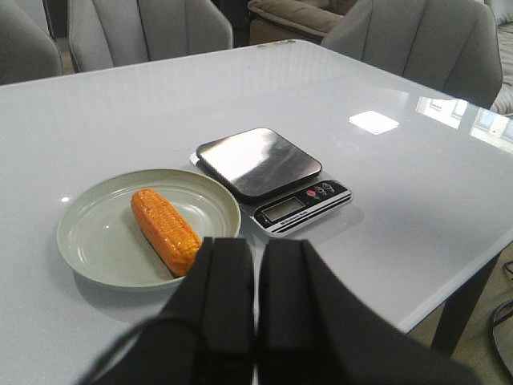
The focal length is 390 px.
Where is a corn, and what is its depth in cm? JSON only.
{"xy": [170, 234], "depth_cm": 40.0}
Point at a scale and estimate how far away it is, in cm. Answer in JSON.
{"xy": [280, 186], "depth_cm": 49.8}
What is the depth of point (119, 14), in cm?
113.9
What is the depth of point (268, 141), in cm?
58.8
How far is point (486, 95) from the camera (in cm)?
103.6
